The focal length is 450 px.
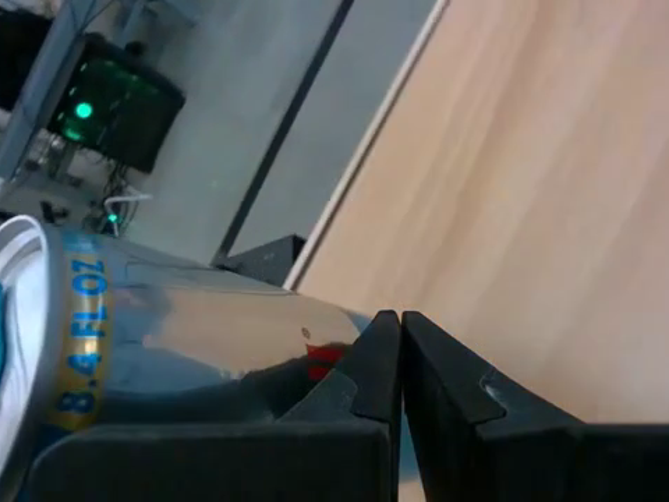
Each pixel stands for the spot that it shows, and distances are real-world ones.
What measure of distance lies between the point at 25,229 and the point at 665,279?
162 millimetres

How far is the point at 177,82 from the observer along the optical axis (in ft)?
8.692

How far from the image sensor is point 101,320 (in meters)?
0.078

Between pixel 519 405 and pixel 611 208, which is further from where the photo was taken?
pixel 611 208

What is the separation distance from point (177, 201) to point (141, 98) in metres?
0.685

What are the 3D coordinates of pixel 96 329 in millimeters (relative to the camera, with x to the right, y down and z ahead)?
(-40, 13, 77)

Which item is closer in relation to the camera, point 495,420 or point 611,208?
point 495,420

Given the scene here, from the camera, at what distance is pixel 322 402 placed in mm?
64

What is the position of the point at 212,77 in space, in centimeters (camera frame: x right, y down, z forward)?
(-62.6, -89.5, 236.3)

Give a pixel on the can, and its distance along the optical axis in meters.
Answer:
[75,364], 0.074 meters

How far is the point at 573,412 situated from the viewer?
130mm

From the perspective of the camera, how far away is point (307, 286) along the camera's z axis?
0.217 meters

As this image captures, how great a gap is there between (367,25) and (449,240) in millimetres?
1703

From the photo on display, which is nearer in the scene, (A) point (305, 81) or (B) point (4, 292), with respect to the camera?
(B) point (4, 292)

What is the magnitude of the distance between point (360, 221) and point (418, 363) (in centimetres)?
13.1

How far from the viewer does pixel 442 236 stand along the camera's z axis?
0.587ft

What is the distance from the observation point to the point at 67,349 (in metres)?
0.074

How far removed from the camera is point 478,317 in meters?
0.158
